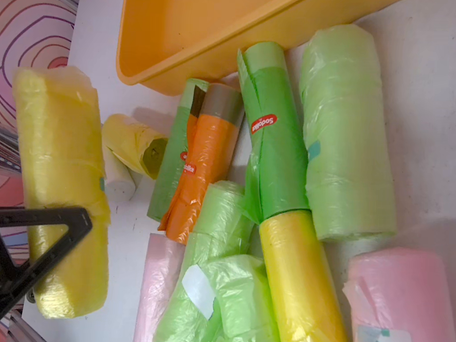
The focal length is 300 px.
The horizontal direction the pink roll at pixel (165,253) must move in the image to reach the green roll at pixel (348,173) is right.
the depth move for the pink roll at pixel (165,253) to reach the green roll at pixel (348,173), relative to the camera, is closer
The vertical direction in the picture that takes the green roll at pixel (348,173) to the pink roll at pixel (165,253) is down.
